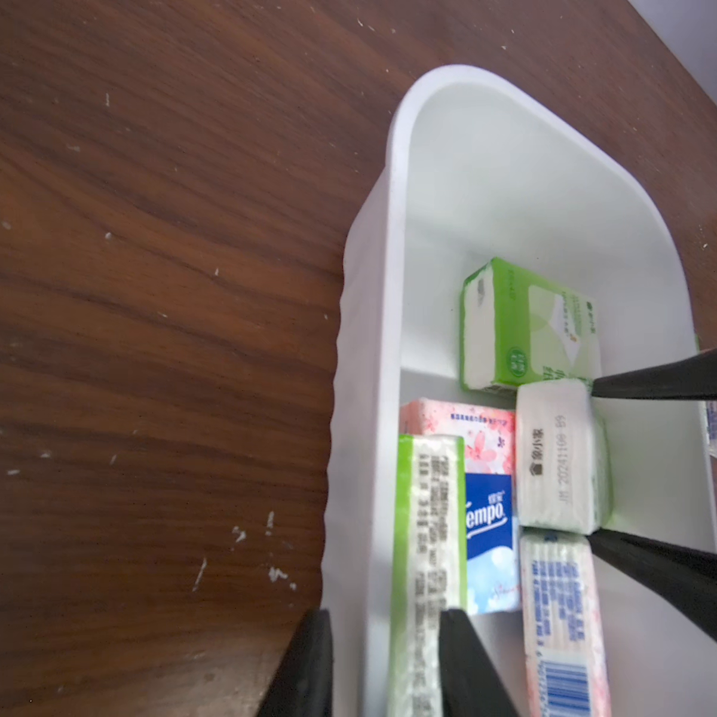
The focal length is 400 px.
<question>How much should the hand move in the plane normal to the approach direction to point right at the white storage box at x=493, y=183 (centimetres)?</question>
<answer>Go 4.2 centimetres right and 8.3 centimetres up.</answer>
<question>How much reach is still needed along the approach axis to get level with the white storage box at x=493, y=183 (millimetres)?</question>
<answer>Close to 131 millimetres.</answer>
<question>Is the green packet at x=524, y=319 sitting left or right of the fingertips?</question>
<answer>Right!</answer>
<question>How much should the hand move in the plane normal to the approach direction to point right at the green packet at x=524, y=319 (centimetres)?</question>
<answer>It's 5.7 centimetres right and 3.3 centimetres up.</answer>
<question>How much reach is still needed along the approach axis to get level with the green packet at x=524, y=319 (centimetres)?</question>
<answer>10.7 centimetres from the fingertips.</answer>
